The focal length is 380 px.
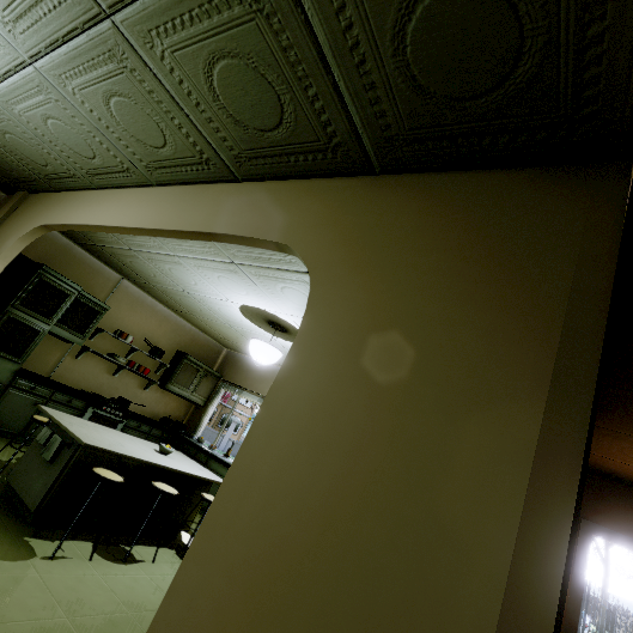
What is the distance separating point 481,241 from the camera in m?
1.38

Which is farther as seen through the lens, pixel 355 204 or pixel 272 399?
pixel 355 204

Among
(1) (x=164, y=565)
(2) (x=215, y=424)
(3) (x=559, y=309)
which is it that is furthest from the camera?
(2) (x=215, y=424)

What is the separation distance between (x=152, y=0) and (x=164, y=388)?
7.34 metres

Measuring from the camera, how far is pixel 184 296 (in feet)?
19.7

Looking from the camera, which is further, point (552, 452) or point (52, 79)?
point (52, 79)

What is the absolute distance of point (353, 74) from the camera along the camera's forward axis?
1.43 metres

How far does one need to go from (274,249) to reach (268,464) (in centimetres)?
114

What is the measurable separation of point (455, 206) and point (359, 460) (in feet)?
3.42

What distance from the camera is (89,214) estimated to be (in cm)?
342

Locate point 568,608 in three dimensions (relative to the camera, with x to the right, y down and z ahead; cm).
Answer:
(280, 322, 429)

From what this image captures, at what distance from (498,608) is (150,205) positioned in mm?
3043

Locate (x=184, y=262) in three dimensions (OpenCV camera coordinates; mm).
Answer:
(-1520, -634, 4477)

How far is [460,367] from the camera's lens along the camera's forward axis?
119 cm

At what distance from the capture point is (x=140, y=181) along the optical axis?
308cm

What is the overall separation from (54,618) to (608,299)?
137 inches

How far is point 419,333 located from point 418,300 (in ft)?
0.44

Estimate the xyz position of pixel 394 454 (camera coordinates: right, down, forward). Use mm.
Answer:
(234, 407, 1151)

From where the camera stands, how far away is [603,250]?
1.15 meters

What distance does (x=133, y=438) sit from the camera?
4.94m

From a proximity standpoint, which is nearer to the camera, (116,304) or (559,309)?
(559,309)

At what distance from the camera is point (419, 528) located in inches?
40.4

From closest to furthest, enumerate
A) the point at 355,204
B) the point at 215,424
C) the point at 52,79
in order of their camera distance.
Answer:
the point at 355,204
the point at 52,79
the point at 215,424
